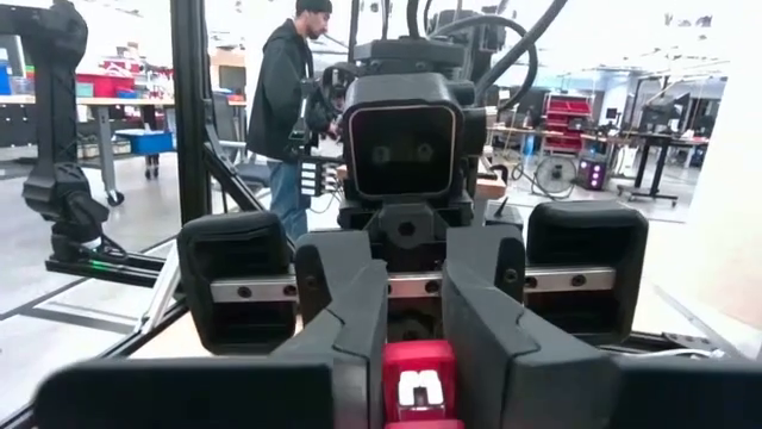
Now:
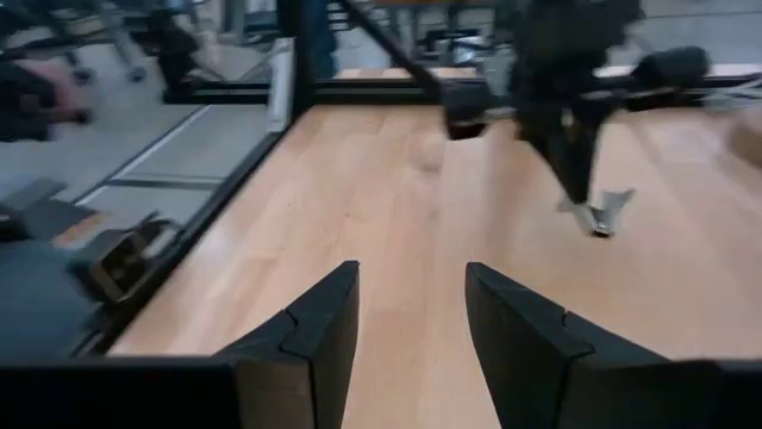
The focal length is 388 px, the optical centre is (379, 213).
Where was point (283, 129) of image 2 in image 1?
[150, 329]
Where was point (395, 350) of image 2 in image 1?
out of view
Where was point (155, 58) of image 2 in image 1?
[51, 224]
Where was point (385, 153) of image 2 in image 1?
hidden
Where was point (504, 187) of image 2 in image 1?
out of view
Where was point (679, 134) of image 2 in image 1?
hidden
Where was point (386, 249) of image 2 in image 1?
out of view
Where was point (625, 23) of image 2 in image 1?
moved
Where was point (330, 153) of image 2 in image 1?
hidden
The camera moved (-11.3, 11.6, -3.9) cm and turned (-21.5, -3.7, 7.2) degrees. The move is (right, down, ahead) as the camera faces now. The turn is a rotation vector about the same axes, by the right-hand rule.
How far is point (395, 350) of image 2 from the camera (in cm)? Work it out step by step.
In image 1: out of view, so can't triangulate
Depth ~ 27.1 cm
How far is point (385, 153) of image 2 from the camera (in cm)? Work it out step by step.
In image 1: hidden, so can't triangulate
Depth ~ 50.3 cm
